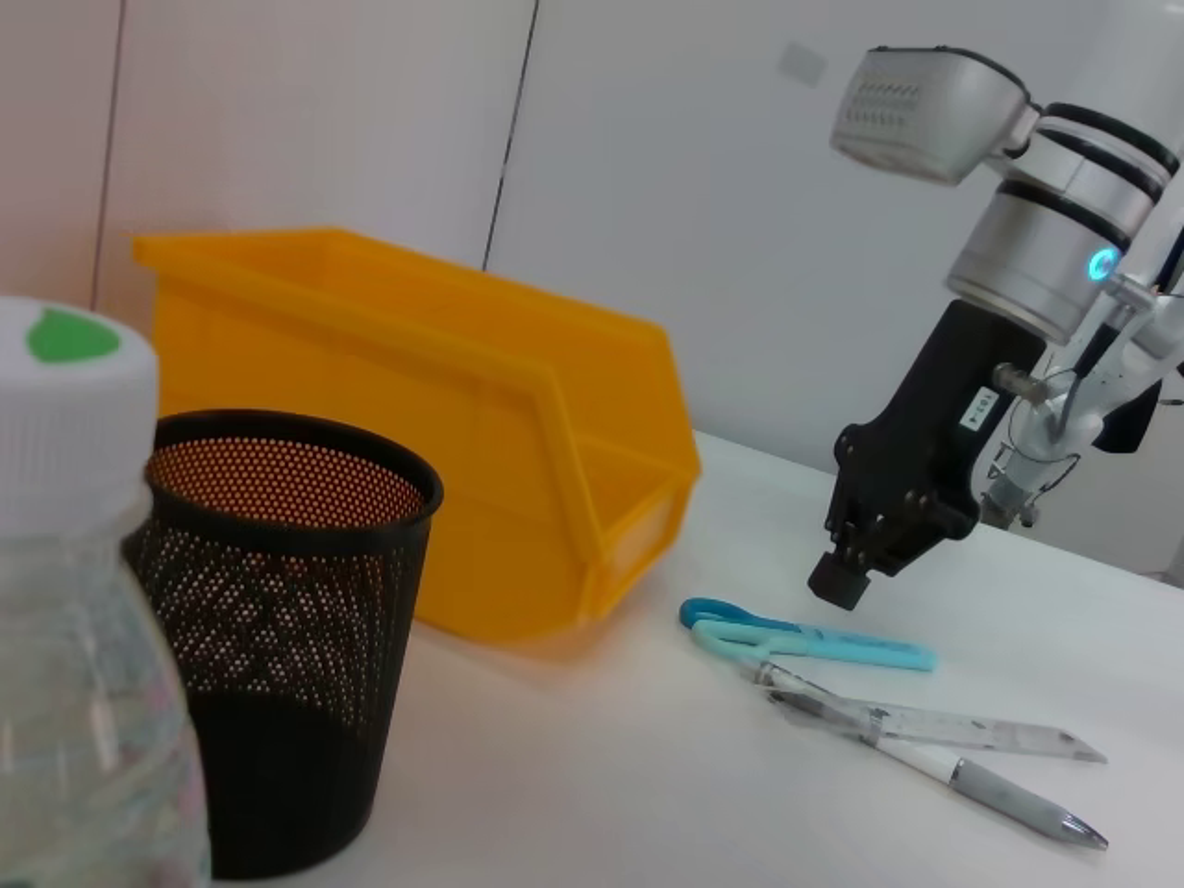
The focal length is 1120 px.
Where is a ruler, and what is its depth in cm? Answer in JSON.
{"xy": [864, 720], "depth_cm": 45.1}
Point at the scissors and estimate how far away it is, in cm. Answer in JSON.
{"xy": [726, 629], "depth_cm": 50.0}
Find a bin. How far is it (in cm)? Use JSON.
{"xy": [541, 398], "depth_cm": 39.6}
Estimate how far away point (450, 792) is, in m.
0.358
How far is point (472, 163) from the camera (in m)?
0.813
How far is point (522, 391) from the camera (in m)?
0.398
